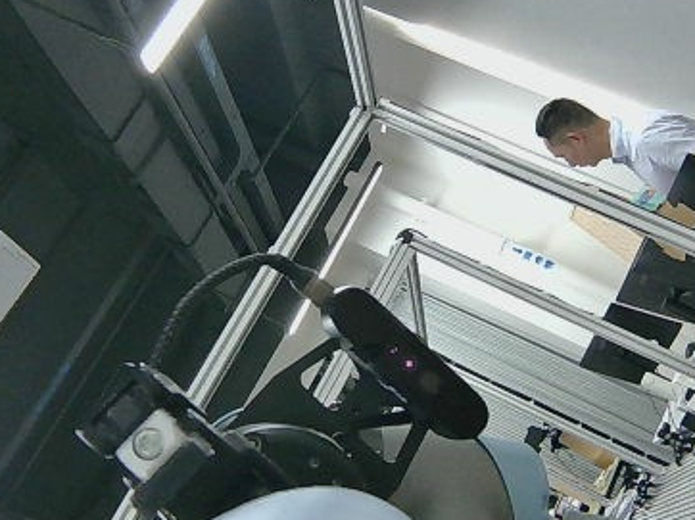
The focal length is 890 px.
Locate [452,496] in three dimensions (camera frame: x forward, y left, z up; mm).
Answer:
(467, -55, -125)

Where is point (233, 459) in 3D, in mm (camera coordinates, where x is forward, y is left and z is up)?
(279, 35, -62)

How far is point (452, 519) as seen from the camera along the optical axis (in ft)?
1.50

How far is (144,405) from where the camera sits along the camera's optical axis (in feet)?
0.90

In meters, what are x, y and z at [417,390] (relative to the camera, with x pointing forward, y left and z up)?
(0.389, -0.031, -0.057)

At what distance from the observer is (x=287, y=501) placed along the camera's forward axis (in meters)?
0.15

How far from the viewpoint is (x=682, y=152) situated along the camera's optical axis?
2.45 m

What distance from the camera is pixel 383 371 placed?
15.35 inches

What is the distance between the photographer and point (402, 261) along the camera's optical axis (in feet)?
6.88

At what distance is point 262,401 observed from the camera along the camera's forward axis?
15.84 inches

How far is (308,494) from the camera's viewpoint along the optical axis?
0.17 meters

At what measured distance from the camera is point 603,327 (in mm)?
1970
